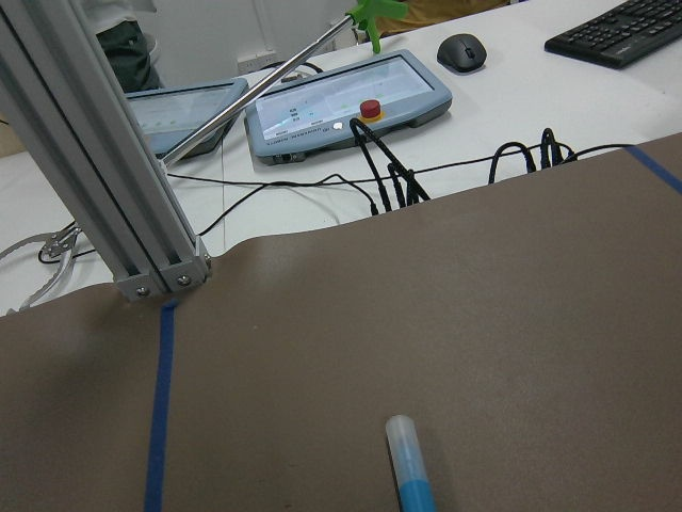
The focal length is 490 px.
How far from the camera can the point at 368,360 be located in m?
0.31

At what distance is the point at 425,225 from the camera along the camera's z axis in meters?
0.40

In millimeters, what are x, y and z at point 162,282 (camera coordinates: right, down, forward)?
(-139, 22, 384)

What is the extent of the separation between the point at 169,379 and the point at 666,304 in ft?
1.05

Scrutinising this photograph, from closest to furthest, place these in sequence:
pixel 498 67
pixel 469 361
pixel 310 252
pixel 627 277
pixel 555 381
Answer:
1. pixel 555 381
2. pixel 469 361
3. pixel 627 277
4. pixel 310 252
5. pixel 498 67

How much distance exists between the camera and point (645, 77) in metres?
0.71

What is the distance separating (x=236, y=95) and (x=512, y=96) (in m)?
0.45

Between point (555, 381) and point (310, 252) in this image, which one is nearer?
point (555, 381)

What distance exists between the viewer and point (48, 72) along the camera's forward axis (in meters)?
0.28

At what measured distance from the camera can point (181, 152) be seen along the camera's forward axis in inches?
28.02

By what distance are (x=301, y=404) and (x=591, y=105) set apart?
611mm

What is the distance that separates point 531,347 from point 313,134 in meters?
0.49

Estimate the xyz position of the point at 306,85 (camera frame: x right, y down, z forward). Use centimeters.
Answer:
(-5.9, -28.4, 82.9)

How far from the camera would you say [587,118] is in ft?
2.15

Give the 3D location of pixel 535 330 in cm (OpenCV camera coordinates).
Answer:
(12.1, 4.7, 30.6)

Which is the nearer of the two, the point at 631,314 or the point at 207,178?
the point at 631,314

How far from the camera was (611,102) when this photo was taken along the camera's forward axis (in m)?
0.68

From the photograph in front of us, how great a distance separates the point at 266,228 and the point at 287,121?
0.717 ft

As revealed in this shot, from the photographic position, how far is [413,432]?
10.38 inches

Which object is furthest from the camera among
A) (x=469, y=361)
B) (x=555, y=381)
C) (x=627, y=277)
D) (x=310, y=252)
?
(x=310, y=252)

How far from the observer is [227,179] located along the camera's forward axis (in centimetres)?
71.2

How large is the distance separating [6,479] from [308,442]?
18.9 centimetres

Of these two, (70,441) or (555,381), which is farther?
(70,441)
